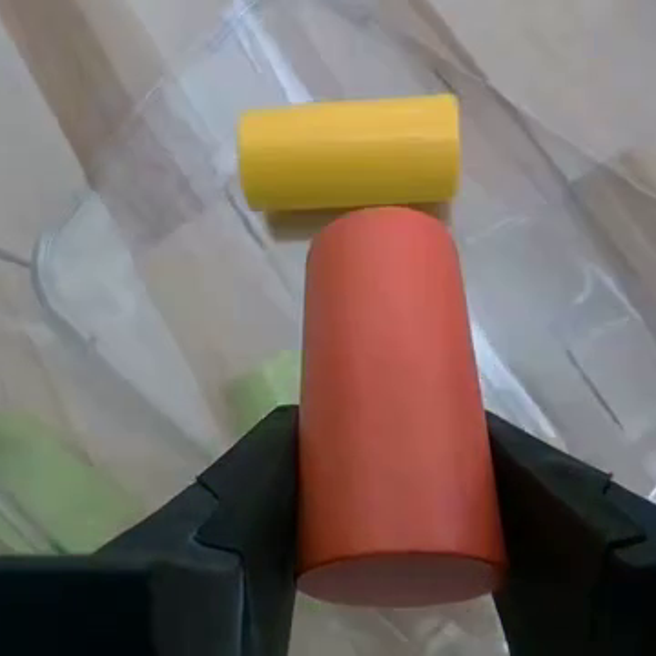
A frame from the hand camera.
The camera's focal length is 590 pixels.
length estimate for the orange cylinder @ (399, 503) = 6.5 cm
object width the orange cylinder @ (399, 503) = 2.8 cm
the orange cylinder @ (399, 503) camera range = 7.6 cm
